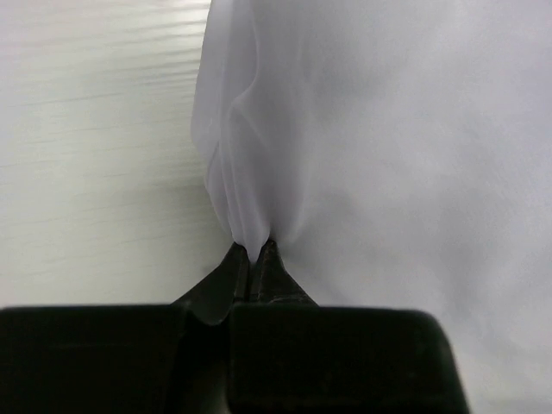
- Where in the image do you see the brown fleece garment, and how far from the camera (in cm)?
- not visible
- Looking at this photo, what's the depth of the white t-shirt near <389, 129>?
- 13.8cm
